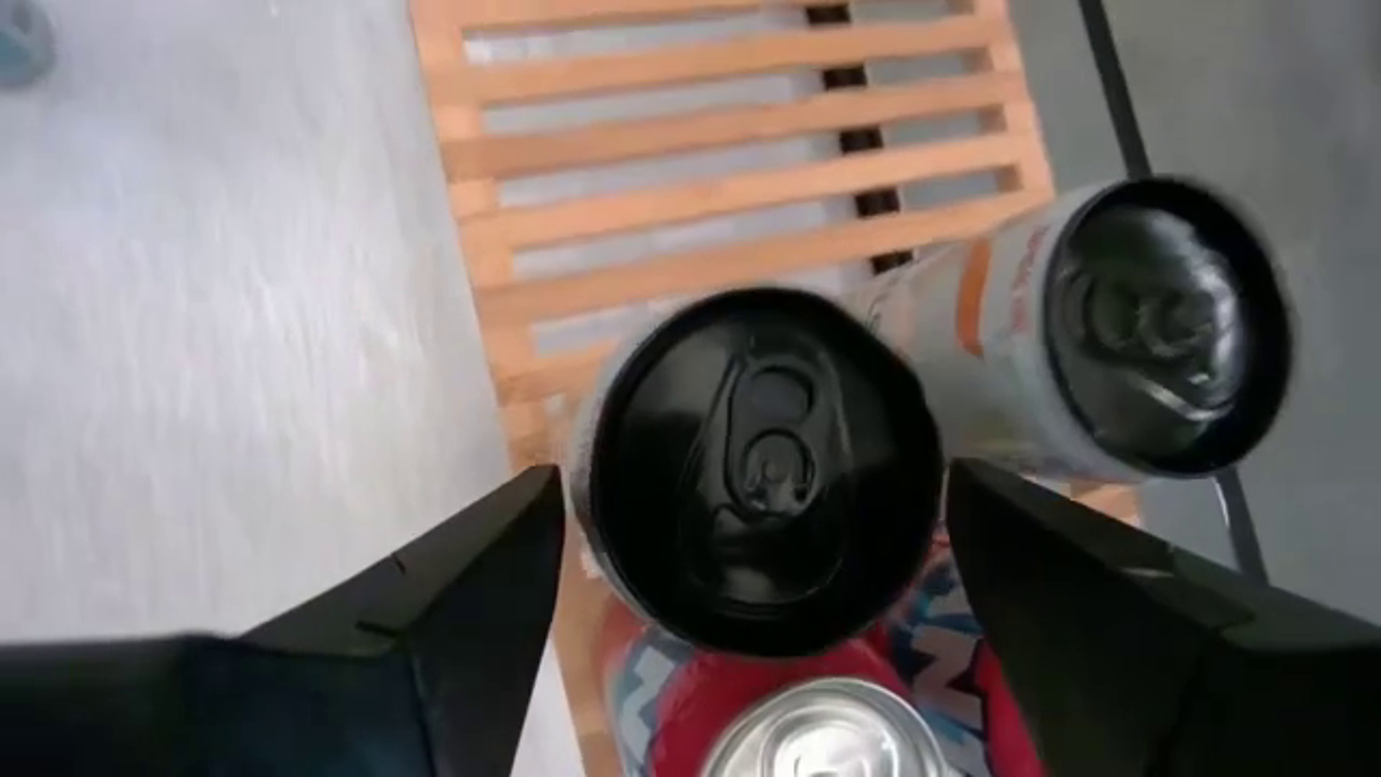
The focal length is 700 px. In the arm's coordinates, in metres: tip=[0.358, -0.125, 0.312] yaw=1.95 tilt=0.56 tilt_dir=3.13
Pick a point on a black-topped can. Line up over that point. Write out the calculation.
Black-topped can: pixel (751, 458)
Spot straight below the gripper: (756, 508)
Offset right in the image ≈ -0.002 m
Offset up in the image ≈ 0.007 m
Image right, in the arm's axes = (cos(yaw), sin(yaw)) = (cos(1.95), sin(1.95)) = (-0.370, 0.929)
Image up, in the arm's axes = (-sin(yaw), cos(yaw)) = (-0.929, -0.370)
Move = offset right · image right + offset up · image up = -0.002 · (-0.370, 0.929) + 0.007 · (-0.929, -0.370) = (-0.006, -0.004) m
Goal = tip + move = (0.358, -0.125) + (-0.006, -0.004) = (0.352, -0.129) m
Distance to move = √((-0.006)² + (-0.004)²) = 0.007 m
Lined up before moving (within 0.02 m)? 0.007 < 0.02, so yes
